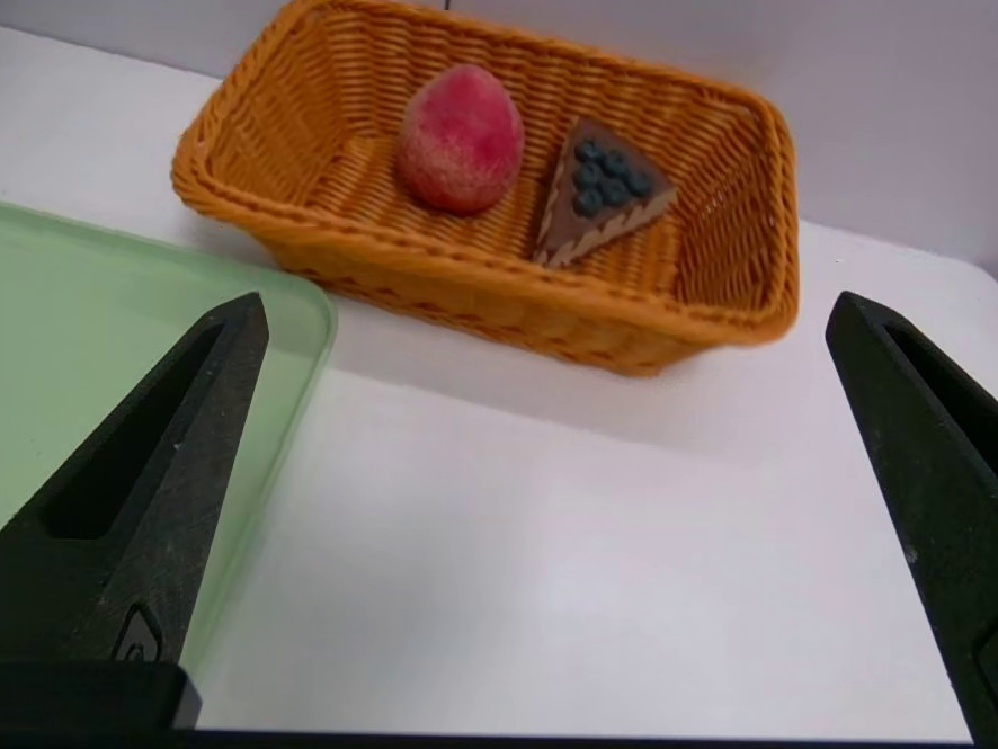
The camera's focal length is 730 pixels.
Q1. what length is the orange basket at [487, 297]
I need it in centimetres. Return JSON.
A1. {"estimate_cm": 30.0}

